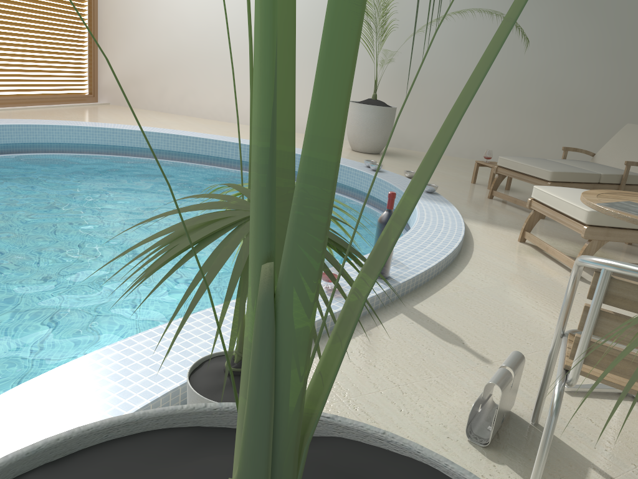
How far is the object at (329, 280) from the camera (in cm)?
255.8
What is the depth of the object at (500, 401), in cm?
179.4
